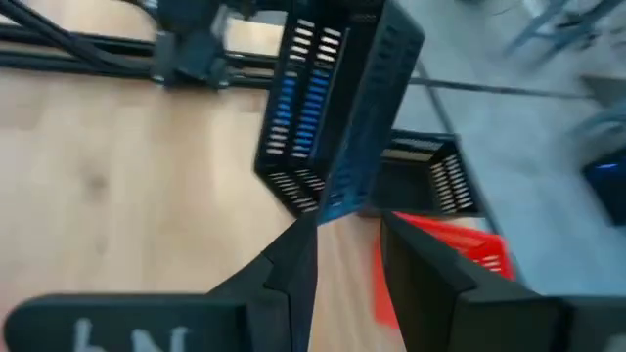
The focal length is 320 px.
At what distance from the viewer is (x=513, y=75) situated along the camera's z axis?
2486 mm

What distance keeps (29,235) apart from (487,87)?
2597mm

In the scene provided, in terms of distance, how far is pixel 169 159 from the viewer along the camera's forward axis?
484mm

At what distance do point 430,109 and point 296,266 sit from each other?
6.748 feet

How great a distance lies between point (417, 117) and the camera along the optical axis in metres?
1.858

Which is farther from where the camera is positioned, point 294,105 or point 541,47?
point 541,47

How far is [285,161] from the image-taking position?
23.9 cm

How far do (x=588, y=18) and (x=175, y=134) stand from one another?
343.2 cm

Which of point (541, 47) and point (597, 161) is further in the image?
point (541, 47)

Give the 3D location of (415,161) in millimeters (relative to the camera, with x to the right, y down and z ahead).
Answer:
(155, -19, 473)

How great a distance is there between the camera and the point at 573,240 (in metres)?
1.787

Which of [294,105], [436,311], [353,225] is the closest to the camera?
[436,311]

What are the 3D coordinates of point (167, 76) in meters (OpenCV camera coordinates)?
(-0.238, -0.163, 0.526)

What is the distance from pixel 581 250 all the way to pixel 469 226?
1.891 m

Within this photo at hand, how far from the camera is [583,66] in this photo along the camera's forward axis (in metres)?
3.005

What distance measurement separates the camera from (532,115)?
7.535 feet

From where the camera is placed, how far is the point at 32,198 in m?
0.399
